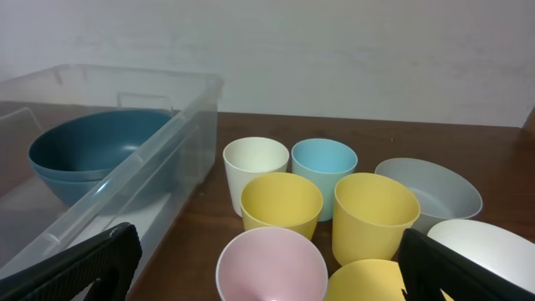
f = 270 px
1. Would a move to the left bring the gripper in line with the blue bowl at (77,153)? True or false?
true
2. Check whether the pink cup at (272,267) sits less than 300 millimetres away from the jaw tips. True or false?
true
3. Quick sanity check: is the container at (186,91) closer than 140 millimetres to the end effector tips? True or false?
false
4. Could you estimate how far the blue bowl at (77,153) is from the camera? A rough figure will do. Answer in a sentence.
The blue bowl at (77,153) has a depth from the camera of 360 millimetres.
